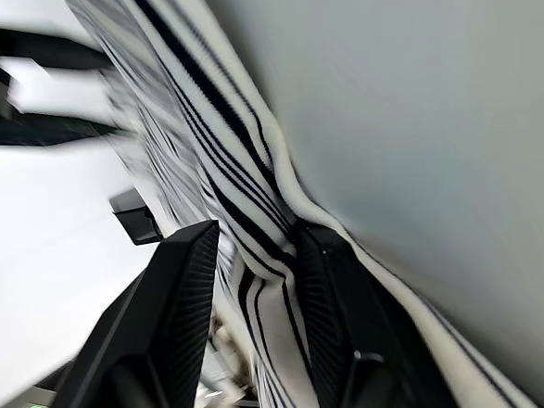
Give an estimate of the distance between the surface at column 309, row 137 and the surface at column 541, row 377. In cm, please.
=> Around 8.1 cm.
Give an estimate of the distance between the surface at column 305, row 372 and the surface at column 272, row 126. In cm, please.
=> Around 8.2 cm.
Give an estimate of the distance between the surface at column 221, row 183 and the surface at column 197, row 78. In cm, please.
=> Around 3.2 cm.
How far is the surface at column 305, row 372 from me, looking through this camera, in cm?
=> It's 9.5 cm away.
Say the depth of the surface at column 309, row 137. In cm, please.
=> About 7.9 cm.
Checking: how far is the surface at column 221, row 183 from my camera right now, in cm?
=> Roughly 9.6 cm from the viewpoint.
